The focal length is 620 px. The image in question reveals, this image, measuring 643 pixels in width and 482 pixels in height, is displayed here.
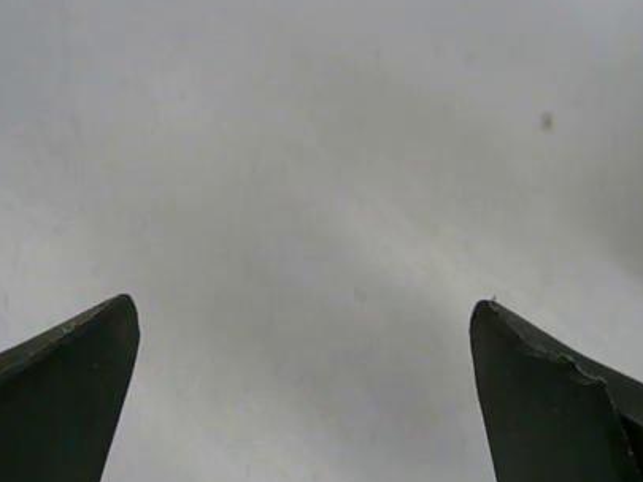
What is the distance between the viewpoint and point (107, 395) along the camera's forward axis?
129mm

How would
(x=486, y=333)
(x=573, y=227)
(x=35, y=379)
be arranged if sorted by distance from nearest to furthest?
(x=35, y=379) < (x=486, y=333) < (x=573, y=227)

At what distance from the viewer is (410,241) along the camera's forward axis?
0.350 metres

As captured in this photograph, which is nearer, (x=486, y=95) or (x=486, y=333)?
(x=486, y=333)

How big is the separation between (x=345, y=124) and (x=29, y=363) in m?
0.286

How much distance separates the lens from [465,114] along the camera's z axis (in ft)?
1.163

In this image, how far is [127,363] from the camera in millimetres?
143

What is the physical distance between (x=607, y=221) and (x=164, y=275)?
253 millimetres

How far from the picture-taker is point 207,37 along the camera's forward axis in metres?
0.386

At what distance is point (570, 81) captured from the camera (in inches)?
13.68

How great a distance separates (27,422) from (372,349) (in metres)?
0.262

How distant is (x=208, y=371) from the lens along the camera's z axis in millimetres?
358

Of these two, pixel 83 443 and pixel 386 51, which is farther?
pixel 386 51

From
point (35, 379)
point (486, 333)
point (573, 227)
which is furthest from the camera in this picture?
point (573, 227)

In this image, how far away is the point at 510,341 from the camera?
11.9 cm

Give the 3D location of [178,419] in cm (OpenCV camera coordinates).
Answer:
(-8.2, 10.3, 35.8)

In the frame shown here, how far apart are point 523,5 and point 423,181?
118 mm

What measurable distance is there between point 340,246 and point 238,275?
0.062 meters

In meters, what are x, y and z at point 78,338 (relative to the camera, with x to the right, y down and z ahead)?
(-0.045, 0.018, 0.114)

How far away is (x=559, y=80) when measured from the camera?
34.9 centimetres

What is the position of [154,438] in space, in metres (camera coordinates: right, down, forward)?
(-0.096, 0.114, 0.358)

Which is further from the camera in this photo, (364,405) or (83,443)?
(364,405)
